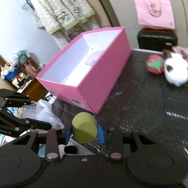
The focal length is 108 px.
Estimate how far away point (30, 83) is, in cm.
108.6
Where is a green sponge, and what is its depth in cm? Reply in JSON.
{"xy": [84, 128], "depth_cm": 13.0}
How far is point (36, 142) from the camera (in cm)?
7.8
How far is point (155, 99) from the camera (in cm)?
22.2
